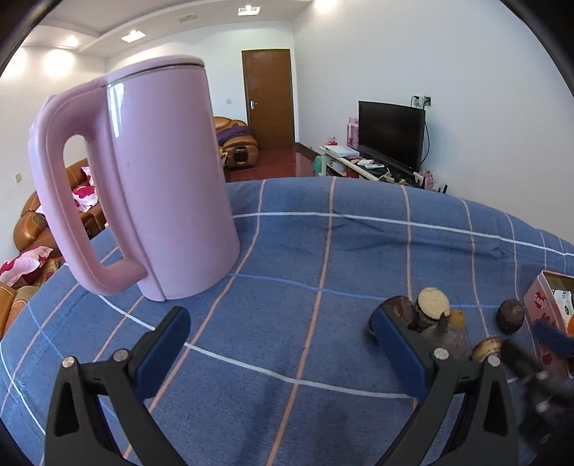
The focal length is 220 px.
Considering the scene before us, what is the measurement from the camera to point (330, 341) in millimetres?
154

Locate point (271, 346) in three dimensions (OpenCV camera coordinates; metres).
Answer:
(-0.007, 0.077, 0.154)

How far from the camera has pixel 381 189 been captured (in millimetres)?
235

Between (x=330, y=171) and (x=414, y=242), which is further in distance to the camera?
(x=330, y=171)

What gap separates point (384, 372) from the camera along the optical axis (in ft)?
0.417

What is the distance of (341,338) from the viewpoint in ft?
0.510

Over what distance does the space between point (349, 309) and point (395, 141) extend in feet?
5.285

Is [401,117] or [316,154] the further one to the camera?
[316,154]

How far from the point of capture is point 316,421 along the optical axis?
0.342 feet

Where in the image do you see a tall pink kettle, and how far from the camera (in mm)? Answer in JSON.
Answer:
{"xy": [144, 179], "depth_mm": 133}

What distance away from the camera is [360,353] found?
143 millimetres

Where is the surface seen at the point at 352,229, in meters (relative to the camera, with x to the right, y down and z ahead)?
(0.077, -0.016, 0.229)

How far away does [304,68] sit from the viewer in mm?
2756

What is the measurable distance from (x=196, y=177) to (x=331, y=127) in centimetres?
287.3

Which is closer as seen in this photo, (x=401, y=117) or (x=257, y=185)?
(x=257, y=185)

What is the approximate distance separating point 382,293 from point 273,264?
0.376 ft

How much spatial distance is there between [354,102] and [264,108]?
216.2cm

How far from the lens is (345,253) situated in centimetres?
22.4
